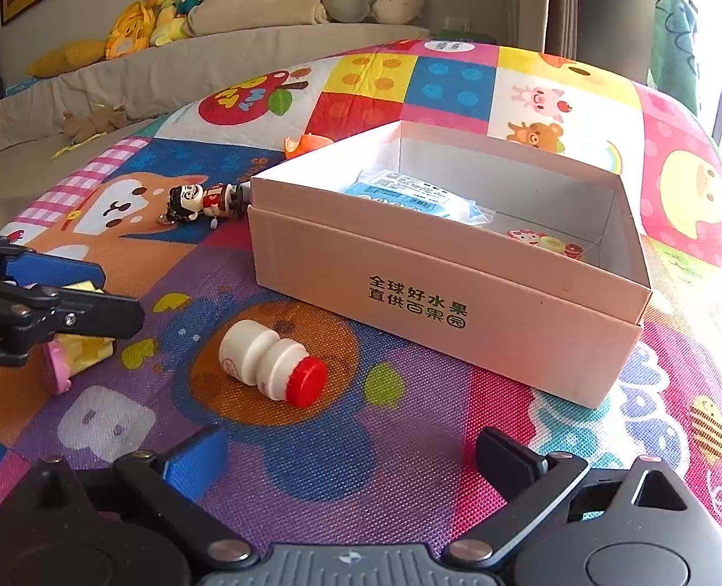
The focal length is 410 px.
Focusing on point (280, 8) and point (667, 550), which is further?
point (280, 8)

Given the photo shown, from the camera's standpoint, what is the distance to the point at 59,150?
1.032m

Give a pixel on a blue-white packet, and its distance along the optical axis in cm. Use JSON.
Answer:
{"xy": [411, 192], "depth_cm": 24.7}

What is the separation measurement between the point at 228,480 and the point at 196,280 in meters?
0.146

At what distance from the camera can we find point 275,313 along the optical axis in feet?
0.726

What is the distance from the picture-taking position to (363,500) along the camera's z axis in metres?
0.134

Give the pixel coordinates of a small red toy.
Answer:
(548, 241)

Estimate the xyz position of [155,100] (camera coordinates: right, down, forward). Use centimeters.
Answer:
(-70.5, -69.1, 118.8)

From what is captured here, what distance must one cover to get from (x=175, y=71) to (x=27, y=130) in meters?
0.968

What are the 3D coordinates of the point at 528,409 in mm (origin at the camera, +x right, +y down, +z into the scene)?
(76, 51, 169)

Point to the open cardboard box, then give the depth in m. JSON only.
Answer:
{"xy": [454, 296], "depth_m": 0.175}

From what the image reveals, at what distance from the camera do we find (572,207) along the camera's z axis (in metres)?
0.300

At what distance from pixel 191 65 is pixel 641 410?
1425 millimetres

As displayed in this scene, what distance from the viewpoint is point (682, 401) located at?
0.547 feet

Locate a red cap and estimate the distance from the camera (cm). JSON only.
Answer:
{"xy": [306, 382], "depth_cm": 15.6}

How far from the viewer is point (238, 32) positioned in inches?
41.11

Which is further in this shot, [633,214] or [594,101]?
[594,101]

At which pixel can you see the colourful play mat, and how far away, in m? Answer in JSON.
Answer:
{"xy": [399, 455], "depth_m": 0.150}

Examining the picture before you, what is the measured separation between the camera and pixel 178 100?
1.172 metres

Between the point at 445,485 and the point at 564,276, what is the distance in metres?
0.093

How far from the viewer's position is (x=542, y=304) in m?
0.156

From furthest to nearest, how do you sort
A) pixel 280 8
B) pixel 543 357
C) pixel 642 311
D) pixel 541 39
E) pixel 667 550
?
pixel 280 8 > pixel 541 39 > pixel 543 357 > pixel 642 311 > pixel 667 550
